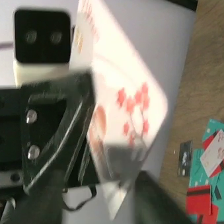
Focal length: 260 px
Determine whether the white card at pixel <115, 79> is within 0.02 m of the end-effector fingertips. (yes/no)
No.
